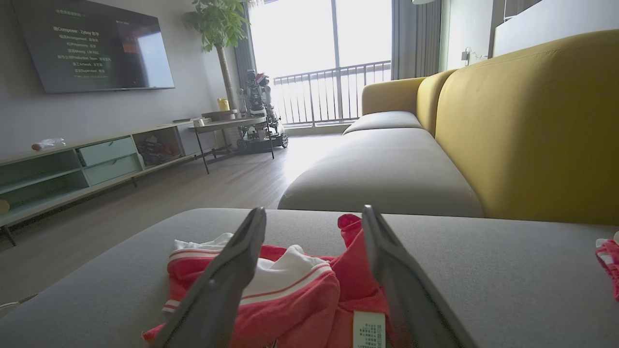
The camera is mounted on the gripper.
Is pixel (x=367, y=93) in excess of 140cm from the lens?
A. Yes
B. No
A. Yes
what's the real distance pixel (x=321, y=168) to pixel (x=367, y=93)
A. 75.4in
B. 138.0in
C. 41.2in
A. 75.4in
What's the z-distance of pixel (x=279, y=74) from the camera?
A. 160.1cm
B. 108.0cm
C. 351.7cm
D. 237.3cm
C. 351.7cm
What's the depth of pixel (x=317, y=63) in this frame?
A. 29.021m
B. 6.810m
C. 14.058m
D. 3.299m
D. 3.299m
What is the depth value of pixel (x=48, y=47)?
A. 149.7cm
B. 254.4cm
A. 149.7cm
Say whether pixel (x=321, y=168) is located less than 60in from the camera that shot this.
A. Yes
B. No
A. Yes
